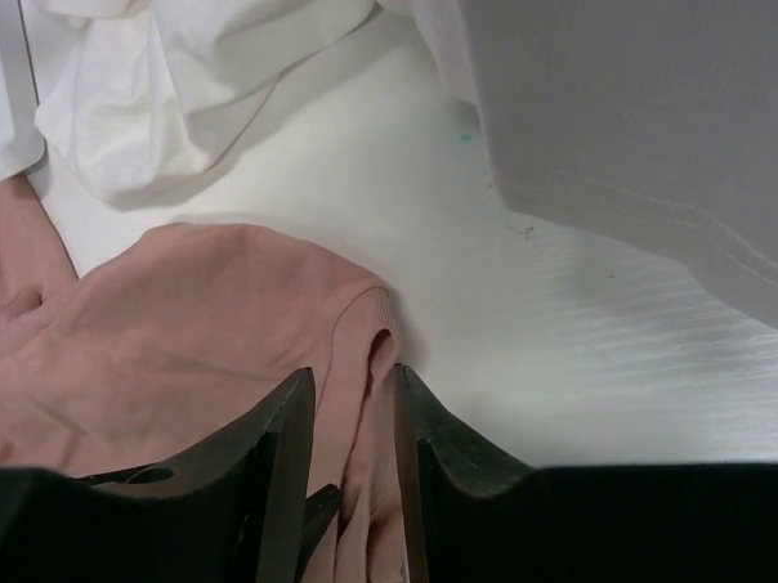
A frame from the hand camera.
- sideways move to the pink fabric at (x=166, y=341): Left: 9.3 centimetres.
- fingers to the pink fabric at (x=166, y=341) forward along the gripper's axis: 6.6 centimetres.
